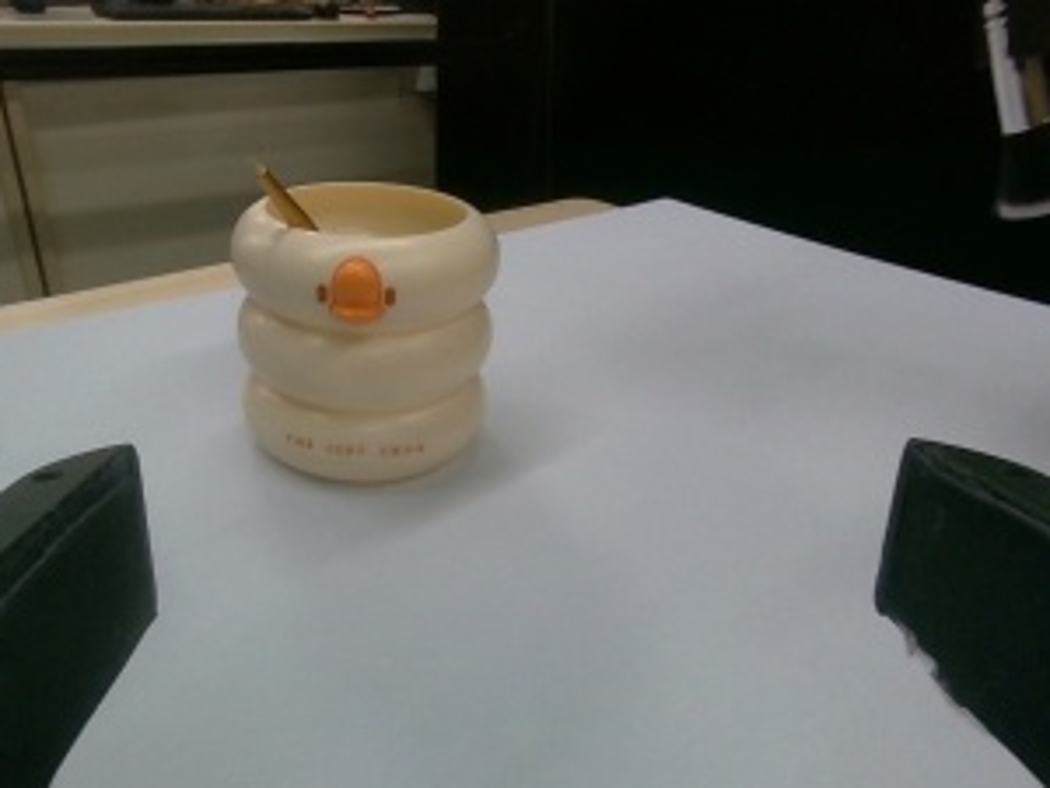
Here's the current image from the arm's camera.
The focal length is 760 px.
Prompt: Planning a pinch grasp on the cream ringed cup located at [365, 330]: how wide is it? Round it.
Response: ~10 cm.

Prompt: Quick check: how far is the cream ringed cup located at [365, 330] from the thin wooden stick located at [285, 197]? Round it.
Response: ~5 cm.

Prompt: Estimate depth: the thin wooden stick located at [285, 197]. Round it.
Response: ~26 cm.

